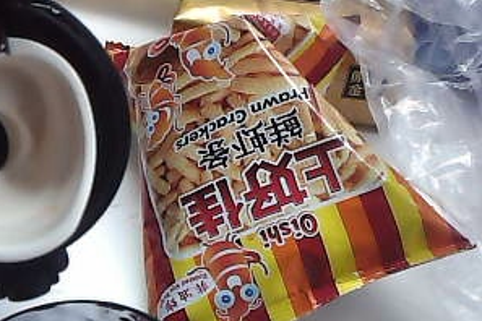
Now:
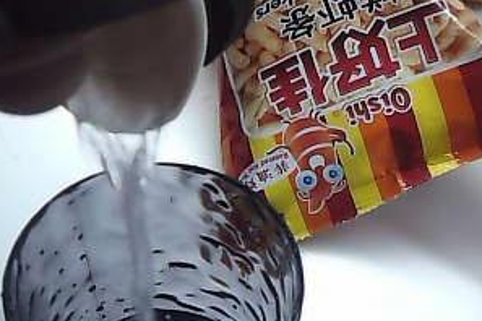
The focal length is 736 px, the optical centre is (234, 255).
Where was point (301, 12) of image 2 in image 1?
[216, 145]
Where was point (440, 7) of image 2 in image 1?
[341, 142]
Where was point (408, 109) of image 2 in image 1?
[315, 233]
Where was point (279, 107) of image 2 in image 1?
[198, 231]
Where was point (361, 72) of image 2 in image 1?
[272, 199]
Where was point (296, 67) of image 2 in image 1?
[213, 194]
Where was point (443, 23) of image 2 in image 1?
[344, 156]
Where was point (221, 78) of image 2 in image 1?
[144, 201]
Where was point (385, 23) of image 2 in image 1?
[292, 156]
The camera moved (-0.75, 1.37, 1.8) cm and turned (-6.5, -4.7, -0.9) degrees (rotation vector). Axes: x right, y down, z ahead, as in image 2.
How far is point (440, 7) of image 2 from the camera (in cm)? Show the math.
Same point in image 1: (341, 142)
Lens distortion: small
With the camera's turn undone = (341, 142) rotated by (6.5, 4.7, 0.9) degrees = (410, 54)
Disparity in y = 54 - 7 = 47 px
Pixels from centre = 54 - 255 = -201 px
Depth = (focal length × move down - pixels from centre × move ahead) / disparity = (736 × 1.37 - (-201) × 1.8) / 47 = (1008.32 - (-361.8)) / 47 = 1370.12 / 47 = 29.2 cm
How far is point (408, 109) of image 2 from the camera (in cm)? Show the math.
Same point in image 1: (315, 233)
Lens distortion: small
With the camera's turn undone = (315, 233) rotated by (6.5, 4.7, 0.9) degrees = (379, 150)
Disparity in y = 150 - 109 = 41 px
Pixels from centre = 150 - 255 = -105 px
Depth = (focal length × move down - pixels from centre × move ahead) / disparity = (736 × 1.37 - (-105) × 1.8) / 41 = (1008.32 - (-189)) / 41 = 1197.32 / 41 = 29.2 cm
